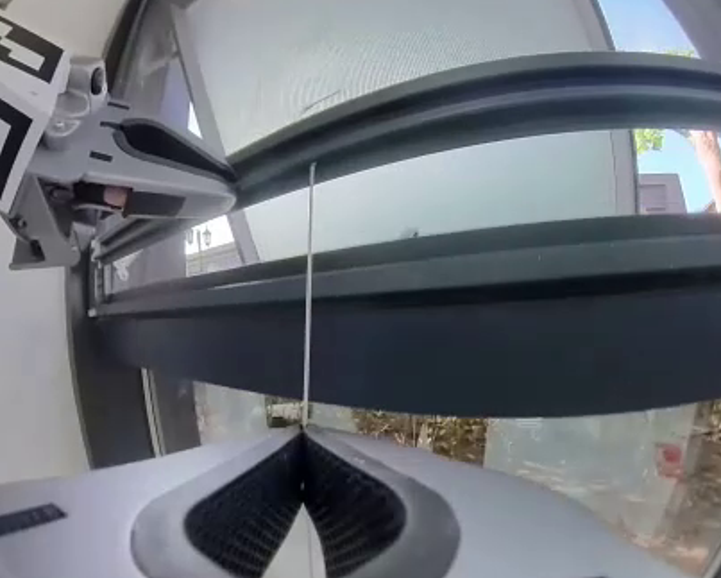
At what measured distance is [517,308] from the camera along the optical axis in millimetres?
131

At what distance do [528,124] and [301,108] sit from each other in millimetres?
492

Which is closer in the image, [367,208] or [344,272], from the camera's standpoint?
[344,272]

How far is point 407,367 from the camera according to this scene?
15.2 cm

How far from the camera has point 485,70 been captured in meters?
0.111

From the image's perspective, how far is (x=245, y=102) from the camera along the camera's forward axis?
0.491m

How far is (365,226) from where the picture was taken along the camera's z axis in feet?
1.728

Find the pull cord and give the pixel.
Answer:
(308, 281)

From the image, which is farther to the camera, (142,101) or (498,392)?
(142,101)

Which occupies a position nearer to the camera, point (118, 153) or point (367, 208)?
point (118, 153)

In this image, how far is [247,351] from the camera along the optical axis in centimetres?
19.2

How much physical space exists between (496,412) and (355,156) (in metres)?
0.162

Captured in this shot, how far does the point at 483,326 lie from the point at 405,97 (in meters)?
0.125

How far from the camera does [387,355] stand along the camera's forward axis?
0.510 feet

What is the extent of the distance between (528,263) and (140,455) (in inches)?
24.43

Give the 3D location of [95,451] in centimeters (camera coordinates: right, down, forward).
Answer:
(-44.8, 29.2, 28.8)

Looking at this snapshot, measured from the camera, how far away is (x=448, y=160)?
1.460ft

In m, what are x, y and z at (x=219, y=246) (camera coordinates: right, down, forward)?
(-0.327, -0.103, 0.572)
